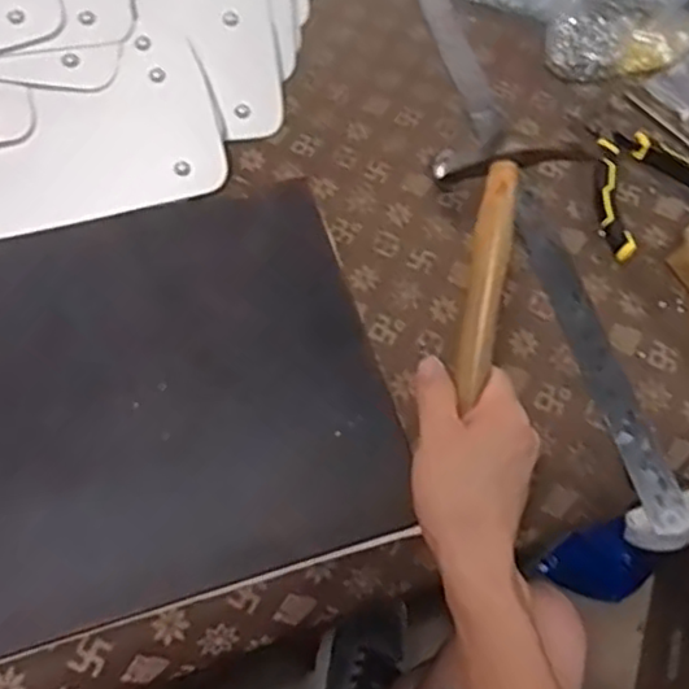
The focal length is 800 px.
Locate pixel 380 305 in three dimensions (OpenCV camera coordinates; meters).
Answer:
(0.027, -0.029, 0.590)

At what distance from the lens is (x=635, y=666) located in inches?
45.61

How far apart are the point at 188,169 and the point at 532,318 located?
28.9 cm

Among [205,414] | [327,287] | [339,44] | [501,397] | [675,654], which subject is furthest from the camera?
[675,654]

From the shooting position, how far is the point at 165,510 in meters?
0.506

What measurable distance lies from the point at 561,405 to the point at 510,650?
0.623 ft

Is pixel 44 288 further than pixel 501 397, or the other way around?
pixel 44 288

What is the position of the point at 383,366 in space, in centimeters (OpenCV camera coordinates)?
(2.8, 1.5, 56.6)

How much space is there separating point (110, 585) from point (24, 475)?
0.093 metres

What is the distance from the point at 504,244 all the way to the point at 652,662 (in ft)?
2.867

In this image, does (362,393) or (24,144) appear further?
(24,144)

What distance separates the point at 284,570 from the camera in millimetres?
493

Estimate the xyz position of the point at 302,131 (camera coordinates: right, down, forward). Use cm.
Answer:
(-3.5, -17.9, 66.8)

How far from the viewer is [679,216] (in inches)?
25.11

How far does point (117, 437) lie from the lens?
0.527 m

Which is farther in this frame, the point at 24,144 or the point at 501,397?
the point at 24,144

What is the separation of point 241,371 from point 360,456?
102mm

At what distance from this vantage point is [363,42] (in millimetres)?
720

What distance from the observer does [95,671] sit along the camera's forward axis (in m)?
0.472

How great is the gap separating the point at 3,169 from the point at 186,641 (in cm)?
36.7

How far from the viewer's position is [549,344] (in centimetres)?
57.9

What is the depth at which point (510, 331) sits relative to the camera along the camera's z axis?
58.3 centimetres

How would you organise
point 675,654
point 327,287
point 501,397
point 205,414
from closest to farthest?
point 501,397
point 205,414
point 327,287
point 675,654
